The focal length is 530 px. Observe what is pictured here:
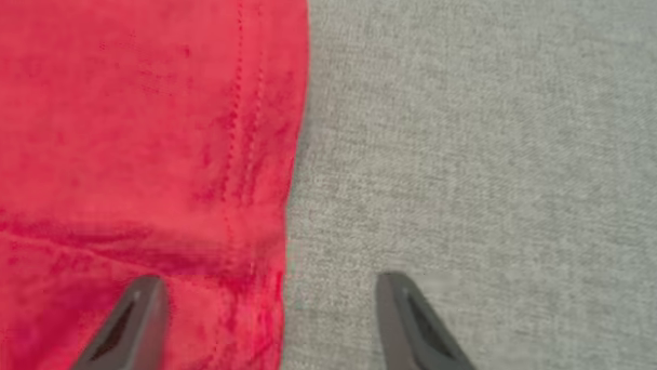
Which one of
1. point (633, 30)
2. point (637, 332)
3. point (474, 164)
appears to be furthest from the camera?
point (633, 30)

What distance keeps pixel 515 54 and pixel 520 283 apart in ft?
0.26

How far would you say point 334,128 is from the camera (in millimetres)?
148

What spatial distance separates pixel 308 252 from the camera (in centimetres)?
12.4

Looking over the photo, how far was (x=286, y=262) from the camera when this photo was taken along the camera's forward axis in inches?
4.74

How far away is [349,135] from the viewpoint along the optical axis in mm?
147

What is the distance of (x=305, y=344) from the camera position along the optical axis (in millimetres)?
111

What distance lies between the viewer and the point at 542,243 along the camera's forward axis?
0.440 ft

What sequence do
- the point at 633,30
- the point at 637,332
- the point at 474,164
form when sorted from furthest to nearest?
the point at 633,30
the point at 474,164
the point at 637,332

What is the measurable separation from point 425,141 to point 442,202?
2.0 centimetres

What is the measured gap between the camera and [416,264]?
0.13 m

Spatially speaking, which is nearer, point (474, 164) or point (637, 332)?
point (637, 332)

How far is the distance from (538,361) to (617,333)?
20 millimetres

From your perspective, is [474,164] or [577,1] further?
[577,1]

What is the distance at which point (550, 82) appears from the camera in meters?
0.17

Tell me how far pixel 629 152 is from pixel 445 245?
0.06 m

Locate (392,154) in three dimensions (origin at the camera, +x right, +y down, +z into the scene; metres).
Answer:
(0.016, -0.008, 0.145)

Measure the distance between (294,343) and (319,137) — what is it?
57 mm

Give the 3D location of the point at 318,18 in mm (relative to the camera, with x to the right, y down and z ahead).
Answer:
(-4, -52, 177)

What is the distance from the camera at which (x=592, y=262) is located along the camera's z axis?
5.23 inches

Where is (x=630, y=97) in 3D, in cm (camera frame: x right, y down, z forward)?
(8.6, -2.4, 17.0)

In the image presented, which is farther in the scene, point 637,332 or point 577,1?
point 577,1

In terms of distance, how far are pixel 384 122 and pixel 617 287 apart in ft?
0.22
